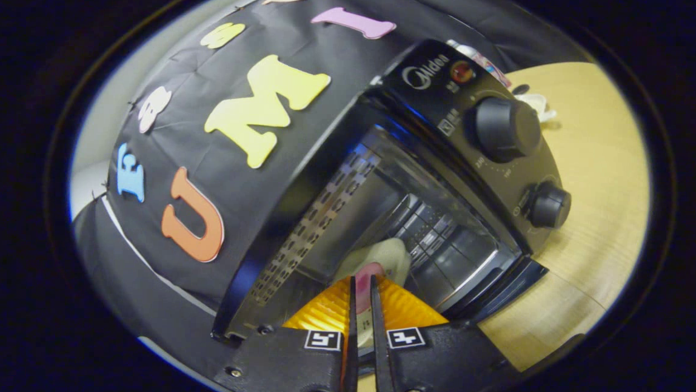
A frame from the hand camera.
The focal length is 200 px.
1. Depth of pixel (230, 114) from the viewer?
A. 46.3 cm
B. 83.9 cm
A. 46.3 cm
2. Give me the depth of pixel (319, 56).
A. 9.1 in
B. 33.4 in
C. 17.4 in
C. 17.4 in
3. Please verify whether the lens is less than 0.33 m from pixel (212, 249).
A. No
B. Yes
A. No
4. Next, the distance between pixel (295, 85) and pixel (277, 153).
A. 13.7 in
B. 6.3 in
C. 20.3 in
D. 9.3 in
D. 9.3 in
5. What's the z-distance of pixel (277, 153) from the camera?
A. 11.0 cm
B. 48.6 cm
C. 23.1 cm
B. 48.6 cm
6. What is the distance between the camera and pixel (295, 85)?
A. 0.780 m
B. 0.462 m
B. 0.462 m
